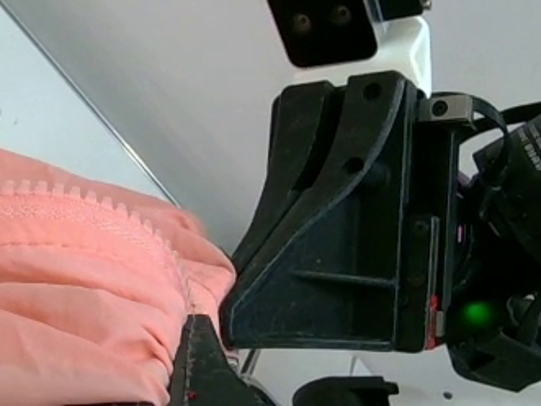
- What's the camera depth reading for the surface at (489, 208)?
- 28.8 centimetres
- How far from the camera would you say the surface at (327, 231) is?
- 22.7 centimetres
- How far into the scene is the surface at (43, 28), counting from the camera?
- 72.0 centimetres
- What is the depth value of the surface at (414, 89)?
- 25.8 centimetres
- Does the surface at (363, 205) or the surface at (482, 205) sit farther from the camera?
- the surface at (482, 205)
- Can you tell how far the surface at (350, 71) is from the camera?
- 28.0 centimetres
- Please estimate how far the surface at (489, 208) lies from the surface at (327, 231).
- 9.6 centimetres
